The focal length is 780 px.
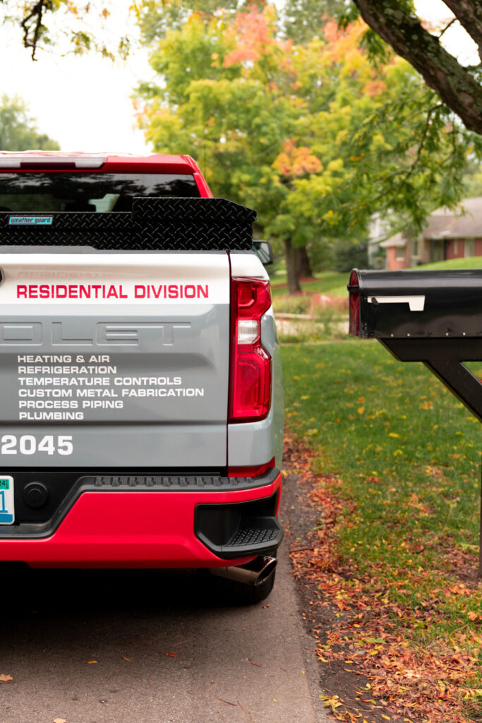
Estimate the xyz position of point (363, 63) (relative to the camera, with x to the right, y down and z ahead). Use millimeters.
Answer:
(4789, -11630, 30344)

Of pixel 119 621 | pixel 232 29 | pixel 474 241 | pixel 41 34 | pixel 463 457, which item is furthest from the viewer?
pixel 474 241

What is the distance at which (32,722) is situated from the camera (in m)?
3.04

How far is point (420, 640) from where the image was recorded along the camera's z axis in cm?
382

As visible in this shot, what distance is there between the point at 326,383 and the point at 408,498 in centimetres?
572

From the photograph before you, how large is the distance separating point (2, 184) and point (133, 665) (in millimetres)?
2721

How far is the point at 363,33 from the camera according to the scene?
33.7ft

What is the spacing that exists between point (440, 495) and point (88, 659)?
3315 mm

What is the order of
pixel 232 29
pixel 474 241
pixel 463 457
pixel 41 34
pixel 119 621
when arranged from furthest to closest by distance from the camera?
pixel 474 241, pixel 232 29, pixel 41 34, pixel 463 457, pixel 119 621

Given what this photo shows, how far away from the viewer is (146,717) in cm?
311

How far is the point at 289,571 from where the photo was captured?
4891 mm

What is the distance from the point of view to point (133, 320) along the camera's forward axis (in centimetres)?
315

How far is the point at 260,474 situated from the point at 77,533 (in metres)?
0.79

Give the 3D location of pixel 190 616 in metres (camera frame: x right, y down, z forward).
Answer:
(-0.27, 1.37, 4.19)

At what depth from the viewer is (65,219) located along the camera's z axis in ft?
10.6

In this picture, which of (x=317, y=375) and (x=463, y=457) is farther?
(x=317, y=375)

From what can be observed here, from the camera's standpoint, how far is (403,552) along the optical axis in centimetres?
493

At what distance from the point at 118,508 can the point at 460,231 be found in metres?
55.4

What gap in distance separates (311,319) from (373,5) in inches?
572

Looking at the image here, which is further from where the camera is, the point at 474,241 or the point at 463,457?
the point at 474,241

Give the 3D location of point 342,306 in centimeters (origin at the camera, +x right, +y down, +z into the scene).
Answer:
(311, -167, 2380)

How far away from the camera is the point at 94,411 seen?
3180mm

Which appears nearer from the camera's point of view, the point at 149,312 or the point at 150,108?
the point at 149,312
